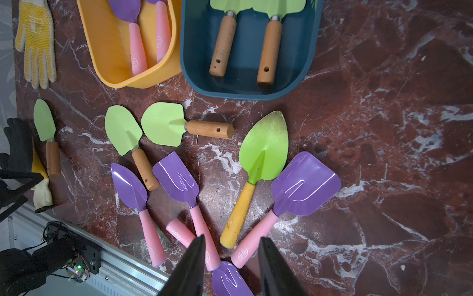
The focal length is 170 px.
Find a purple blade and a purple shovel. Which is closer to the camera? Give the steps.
Purple blade: pixel (308, 183), depth ~ 23.7 cm
Purple shovel: pixel (132, 192), depth ~ 35.5 cm
Comparison: 23.7 < 35.5
Closer: purple blade
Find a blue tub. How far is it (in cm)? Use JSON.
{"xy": [237, 85], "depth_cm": 26.5}
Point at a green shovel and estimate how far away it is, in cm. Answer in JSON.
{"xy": [265, 146], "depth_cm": 26.1}
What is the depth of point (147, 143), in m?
0.337
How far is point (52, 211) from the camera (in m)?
0.465
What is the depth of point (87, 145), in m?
0.392
